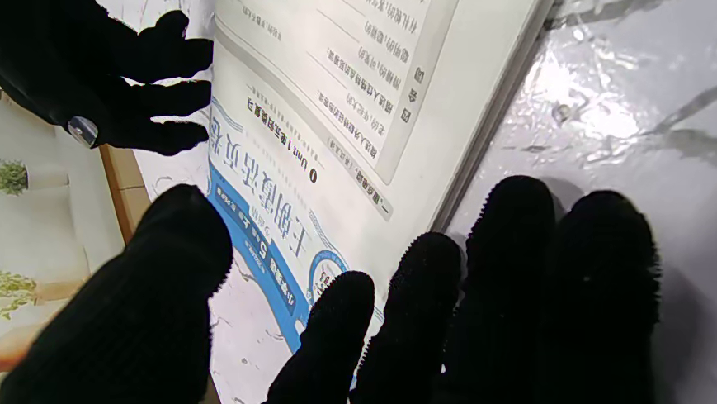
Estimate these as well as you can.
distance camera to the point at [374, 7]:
0.16 meters
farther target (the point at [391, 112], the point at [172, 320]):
The point at [391, 112]
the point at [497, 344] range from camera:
0.09 meters
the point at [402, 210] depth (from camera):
0.16 meters
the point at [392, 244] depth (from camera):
0.17 meters
